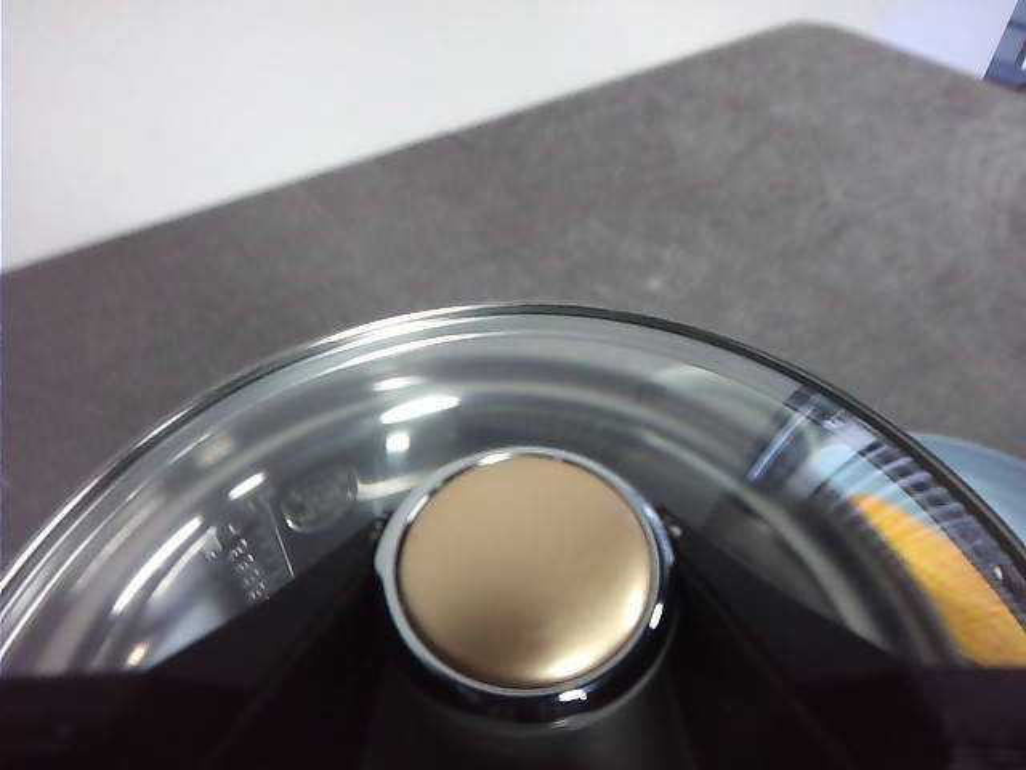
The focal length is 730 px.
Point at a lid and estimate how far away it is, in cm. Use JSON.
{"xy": [635, 432], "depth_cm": 18.0}
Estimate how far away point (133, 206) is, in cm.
56.6
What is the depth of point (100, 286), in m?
0.52
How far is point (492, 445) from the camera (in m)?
0.18
